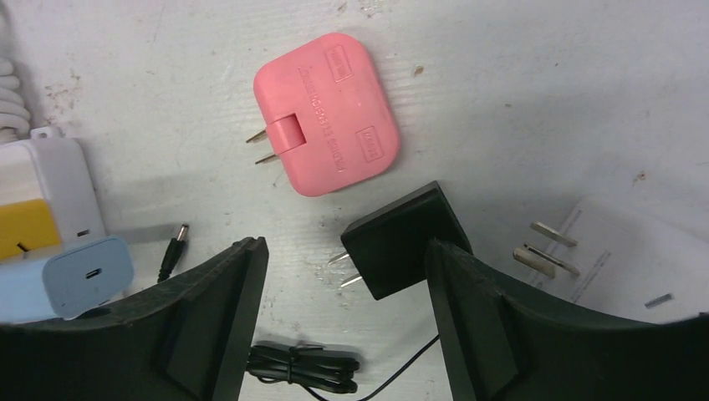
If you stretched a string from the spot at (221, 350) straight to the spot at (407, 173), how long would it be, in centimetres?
Approx. 11.2 cm
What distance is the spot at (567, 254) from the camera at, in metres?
Approx. 0.141 m
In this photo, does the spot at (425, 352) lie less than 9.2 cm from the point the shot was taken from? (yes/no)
No
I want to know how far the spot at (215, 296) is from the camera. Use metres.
Approx. 0.096 m
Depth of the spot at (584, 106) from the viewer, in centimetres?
Approx. 15.4 cm
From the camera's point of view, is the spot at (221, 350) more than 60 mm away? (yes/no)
Yes
